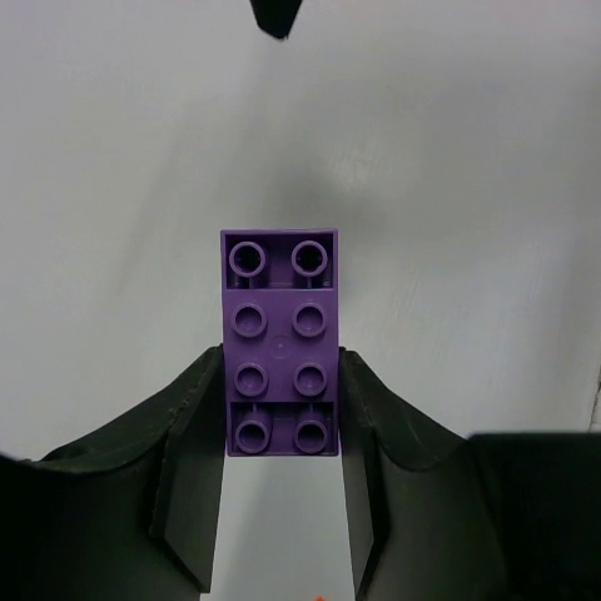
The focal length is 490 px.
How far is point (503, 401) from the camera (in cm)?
38.7
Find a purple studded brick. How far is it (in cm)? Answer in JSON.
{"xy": [281, 274], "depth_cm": 13.3}
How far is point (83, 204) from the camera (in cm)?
42.2
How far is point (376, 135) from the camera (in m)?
0.435
